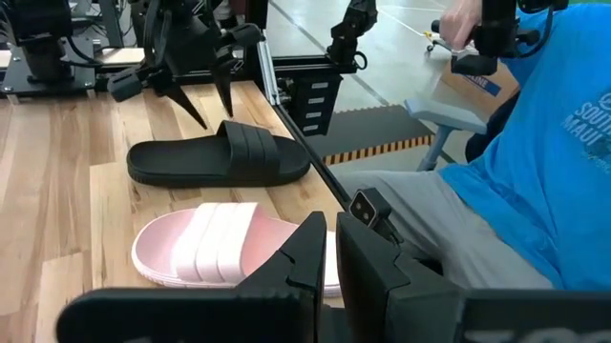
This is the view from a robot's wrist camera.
From the camera's view, which side of the black slide at [242, 157], right or left, is nearer to the gripper? right
A stop to keep the wide strap at [232, 244] from being dragged toward the gripper should go on which side of the wide strap at [232, 244], right or left, in the camera's view? right
